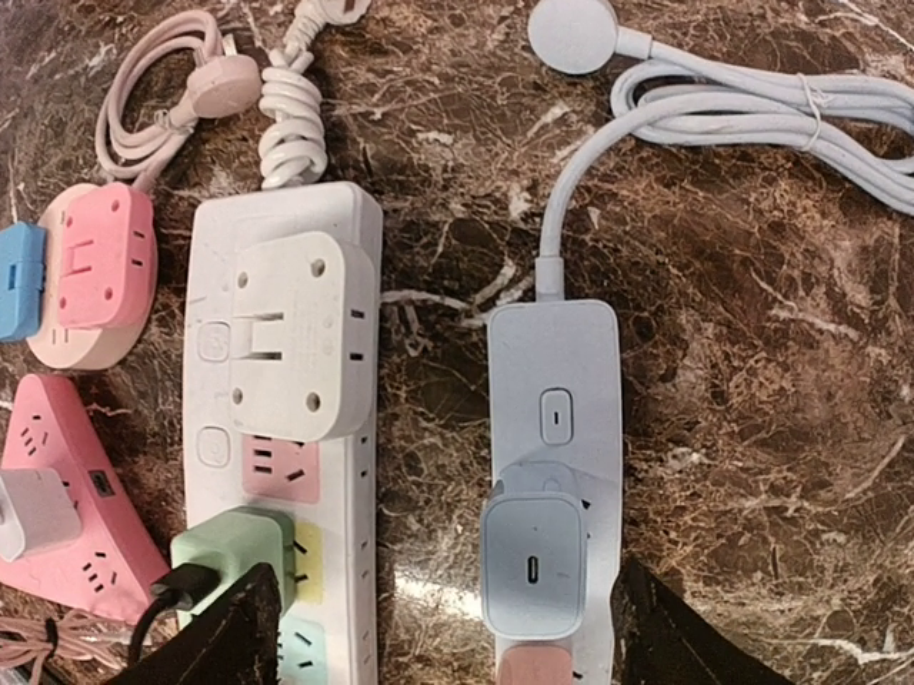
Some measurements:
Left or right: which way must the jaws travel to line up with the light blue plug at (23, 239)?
Left.
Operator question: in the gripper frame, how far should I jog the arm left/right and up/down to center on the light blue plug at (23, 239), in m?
0.230 m to the left / 0.055 m up.
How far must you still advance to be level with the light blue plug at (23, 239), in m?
0.137 m.
